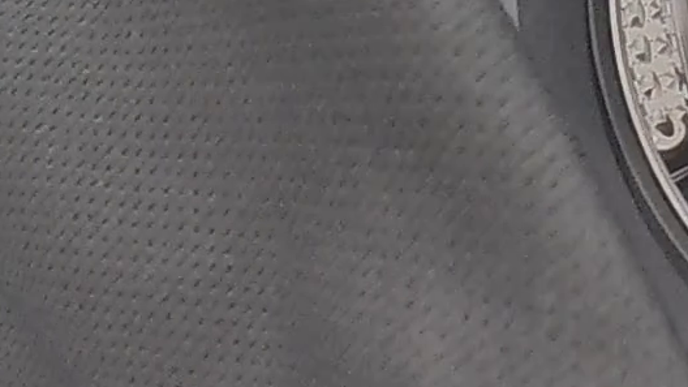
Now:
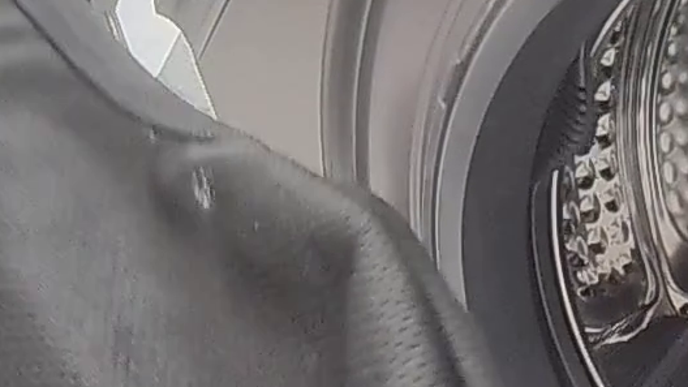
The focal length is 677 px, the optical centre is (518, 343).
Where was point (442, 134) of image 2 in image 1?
out of view
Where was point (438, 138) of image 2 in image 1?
out of view
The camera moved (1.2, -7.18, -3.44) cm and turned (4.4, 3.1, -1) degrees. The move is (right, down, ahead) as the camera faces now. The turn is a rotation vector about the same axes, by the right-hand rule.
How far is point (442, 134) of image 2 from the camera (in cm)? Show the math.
Same point in image 1: out of view, so can't triangulate
Depth by eye ≈ 25.8 cm
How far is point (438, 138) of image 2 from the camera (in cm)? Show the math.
Same point in image 1: out of view, so can't triangulate
Depth by eye ≈ 25.9 cm
